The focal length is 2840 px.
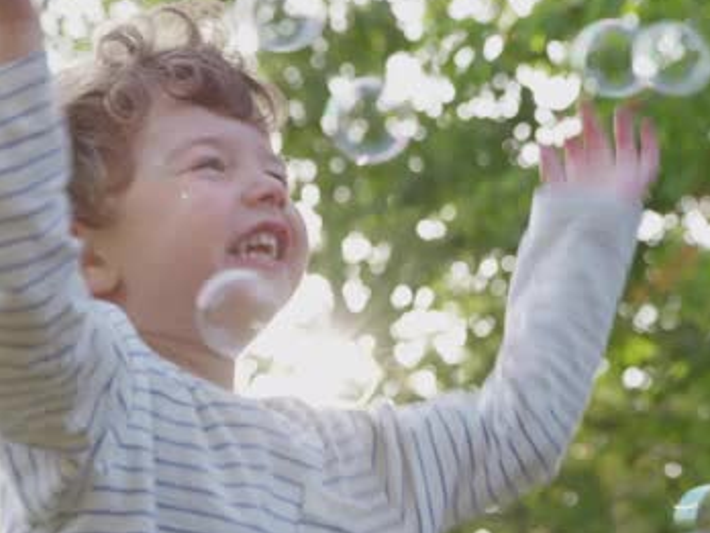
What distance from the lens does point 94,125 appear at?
3.07m

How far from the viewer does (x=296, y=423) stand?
9.86 feet

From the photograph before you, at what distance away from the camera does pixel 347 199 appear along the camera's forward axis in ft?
36.3

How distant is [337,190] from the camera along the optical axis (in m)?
11.1

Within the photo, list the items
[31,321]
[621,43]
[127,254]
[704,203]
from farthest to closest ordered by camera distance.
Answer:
[704,203] > [621,43] > [127,254] > [31,321]

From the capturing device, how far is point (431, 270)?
1066cm

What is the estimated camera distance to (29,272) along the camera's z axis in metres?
2.49

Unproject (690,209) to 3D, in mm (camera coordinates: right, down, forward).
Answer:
(1180, -201, 10038)

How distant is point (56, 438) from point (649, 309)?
26.5 feet

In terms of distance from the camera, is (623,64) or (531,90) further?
(531,90)

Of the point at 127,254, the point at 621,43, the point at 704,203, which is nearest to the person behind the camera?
the point at 127,254

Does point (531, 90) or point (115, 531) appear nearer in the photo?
point (115, 531)

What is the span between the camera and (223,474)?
2793 mm

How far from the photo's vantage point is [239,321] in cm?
281

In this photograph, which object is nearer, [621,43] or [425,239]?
[621,43]

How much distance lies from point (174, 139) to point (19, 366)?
552 mm

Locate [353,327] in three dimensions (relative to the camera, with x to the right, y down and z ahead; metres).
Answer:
(0.00, 0.22, 10.34)

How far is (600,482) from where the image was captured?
964 cm

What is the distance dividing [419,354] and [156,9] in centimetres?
714

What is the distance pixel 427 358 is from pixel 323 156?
3.72 ft

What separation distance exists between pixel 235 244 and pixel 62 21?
30.0 feet

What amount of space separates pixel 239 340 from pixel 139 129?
0.29 m

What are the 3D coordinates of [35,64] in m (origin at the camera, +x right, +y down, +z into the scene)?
(-0.29, -0.18, 2.54)
